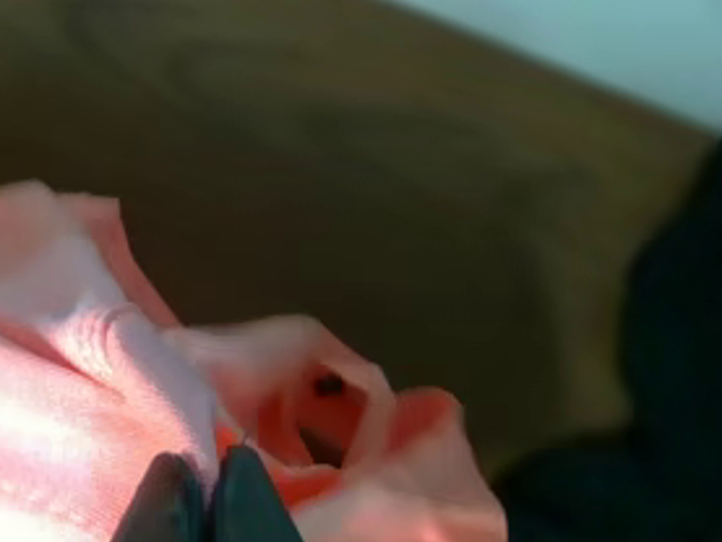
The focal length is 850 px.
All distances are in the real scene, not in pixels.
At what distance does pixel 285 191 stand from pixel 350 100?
7.8 cm

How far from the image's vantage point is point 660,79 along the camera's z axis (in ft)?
1.810

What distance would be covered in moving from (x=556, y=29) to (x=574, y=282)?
0.519 ft

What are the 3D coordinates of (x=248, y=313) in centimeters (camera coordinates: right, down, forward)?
(-6.9, 2.6, 51.3)

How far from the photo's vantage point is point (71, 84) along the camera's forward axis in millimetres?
547

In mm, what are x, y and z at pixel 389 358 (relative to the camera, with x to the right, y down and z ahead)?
(15, 51, 514)

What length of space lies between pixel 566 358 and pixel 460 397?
6.7 cm

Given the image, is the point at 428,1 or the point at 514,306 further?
the point at 428,1

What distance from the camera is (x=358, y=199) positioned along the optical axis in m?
0.541

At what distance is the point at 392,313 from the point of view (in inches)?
20.54

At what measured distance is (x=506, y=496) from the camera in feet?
1.621

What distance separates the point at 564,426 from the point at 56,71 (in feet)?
1.284

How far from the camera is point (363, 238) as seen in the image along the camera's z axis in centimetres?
53.4

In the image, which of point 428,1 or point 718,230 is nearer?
point 718,230

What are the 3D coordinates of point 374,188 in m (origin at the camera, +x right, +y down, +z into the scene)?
(0.007, -0.053, 0.545)

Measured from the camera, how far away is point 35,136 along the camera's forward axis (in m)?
0.533

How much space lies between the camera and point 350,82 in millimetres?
566

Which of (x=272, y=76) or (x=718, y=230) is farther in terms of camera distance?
(x=272, y=76)

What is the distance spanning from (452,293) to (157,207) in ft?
0.621

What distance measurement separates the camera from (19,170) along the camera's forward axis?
0.526m

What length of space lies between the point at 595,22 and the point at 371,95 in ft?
0.463
